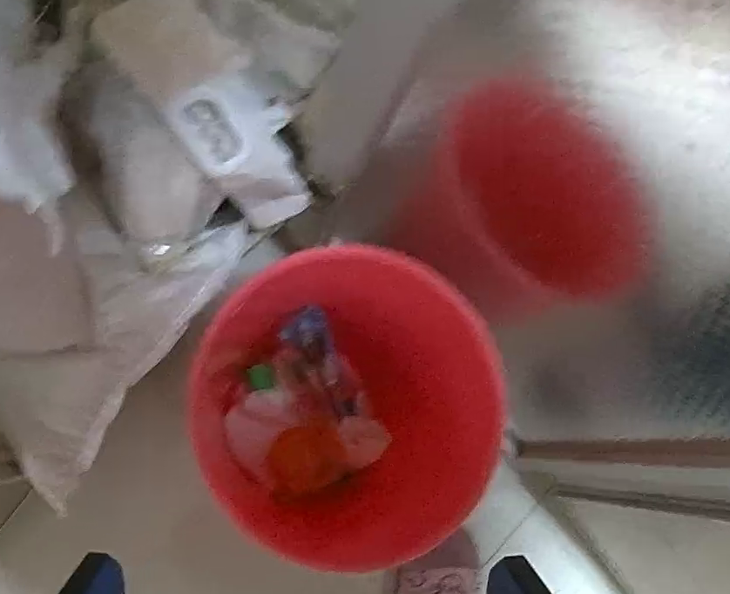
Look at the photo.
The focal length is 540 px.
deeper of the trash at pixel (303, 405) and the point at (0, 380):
The trash at pixel (303, 405)
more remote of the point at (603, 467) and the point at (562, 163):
The point at (603, 467)
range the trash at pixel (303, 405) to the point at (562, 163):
35.9 cm
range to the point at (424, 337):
41.2 cm
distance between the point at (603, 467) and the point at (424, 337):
18.2 cm
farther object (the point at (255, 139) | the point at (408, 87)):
The point at (255, 139)
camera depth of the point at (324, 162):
38.8 cm
